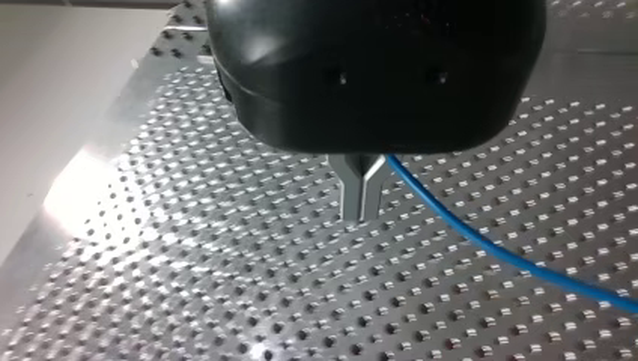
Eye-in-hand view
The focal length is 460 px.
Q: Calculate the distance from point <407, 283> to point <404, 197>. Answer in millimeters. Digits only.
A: 75
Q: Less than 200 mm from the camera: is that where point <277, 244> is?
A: no
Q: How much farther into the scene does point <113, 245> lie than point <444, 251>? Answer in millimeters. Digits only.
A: 59
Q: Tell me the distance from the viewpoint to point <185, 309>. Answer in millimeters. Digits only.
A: 356
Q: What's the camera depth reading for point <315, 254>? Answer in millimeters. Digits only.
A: 362
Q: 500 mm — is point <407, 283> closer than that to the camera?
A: yes
